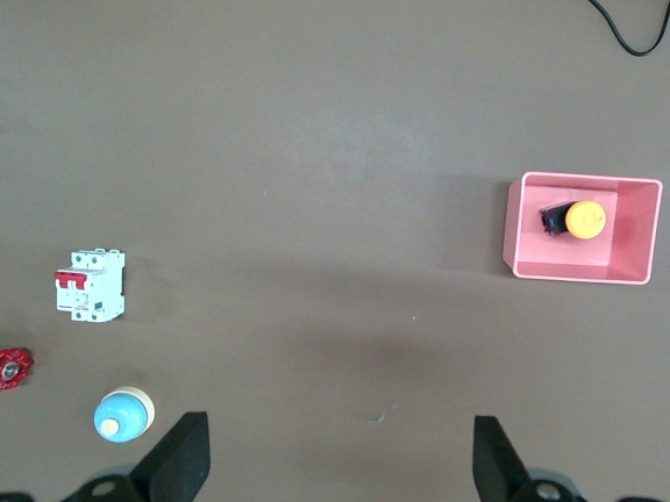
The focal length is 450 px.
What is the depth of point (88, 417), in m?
0.565
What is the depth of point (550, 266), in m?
0.517
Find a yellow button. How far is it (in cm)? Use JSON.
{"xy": [585, 215], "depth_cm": 44.6}
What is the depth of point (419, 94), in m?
0.510
